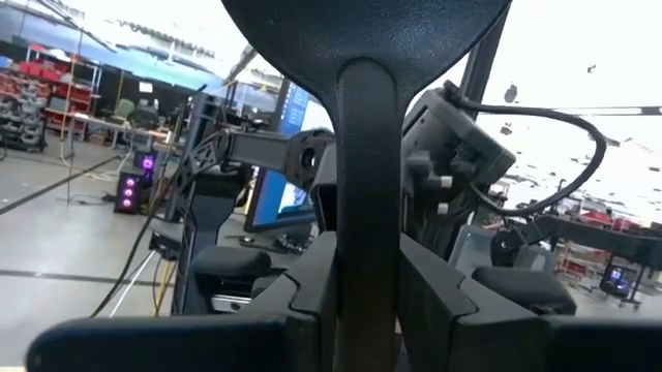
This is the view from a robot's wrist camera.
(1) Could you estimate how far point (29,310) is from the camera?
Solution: 1.9 m.
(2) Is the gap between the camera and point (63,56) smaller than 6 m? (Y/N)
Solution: Y.
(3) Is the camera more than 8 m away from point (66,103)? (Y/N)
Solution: N.
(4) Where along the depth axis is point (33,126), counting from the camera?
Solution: 4.4 m.
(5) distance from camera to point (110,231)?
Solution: 3.2 m.
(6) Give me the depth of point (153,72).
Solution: 4.5 m.
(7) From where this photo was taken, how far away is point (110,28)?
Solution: 4.3 m.
